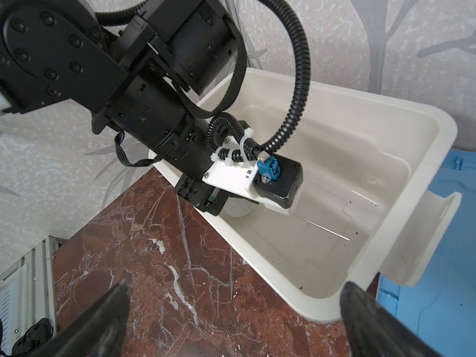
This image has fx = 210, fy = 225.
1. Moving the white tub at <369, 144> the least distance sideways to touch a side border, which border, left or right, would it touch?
Right
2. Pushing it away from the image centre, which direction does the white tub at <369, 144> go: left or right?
Right
